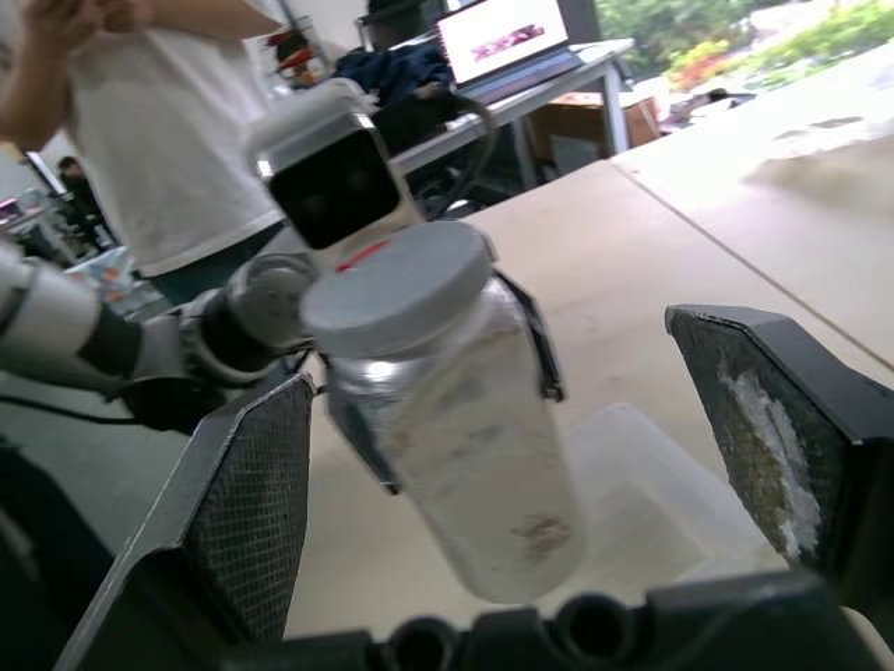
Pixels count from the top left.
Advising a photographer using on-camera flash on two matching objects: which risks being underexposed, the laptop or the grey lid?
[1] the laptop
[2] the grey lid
1
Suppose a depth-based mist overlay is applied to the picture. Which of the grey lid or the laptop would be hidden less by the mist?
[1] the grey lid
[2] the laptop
1
